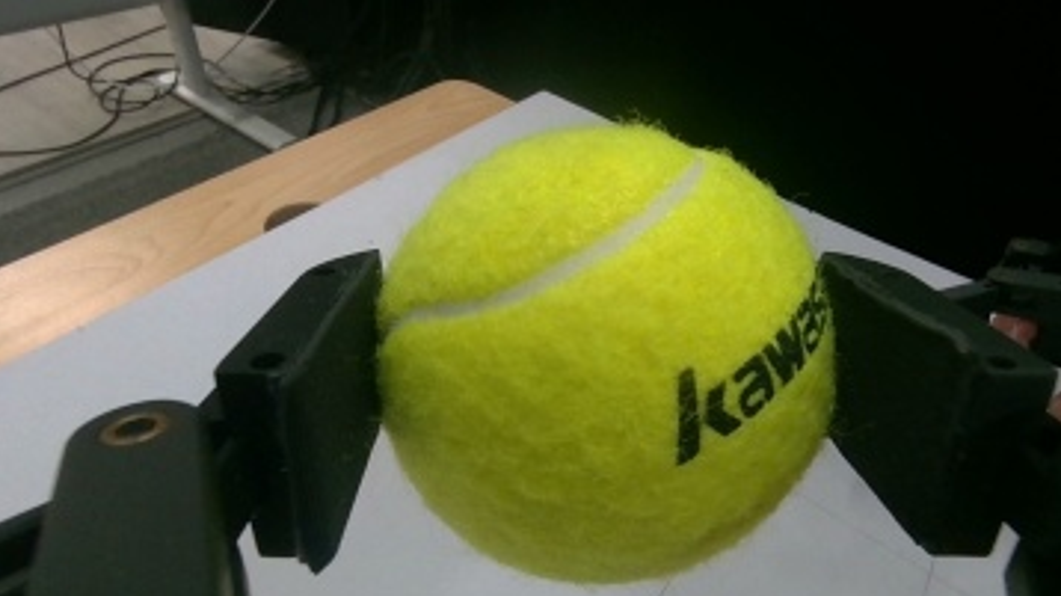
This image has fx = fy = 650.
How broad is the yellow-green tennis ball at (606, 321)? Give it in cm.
5.4 cm

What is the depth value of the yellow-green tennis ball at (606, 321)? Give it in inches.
2.4 in

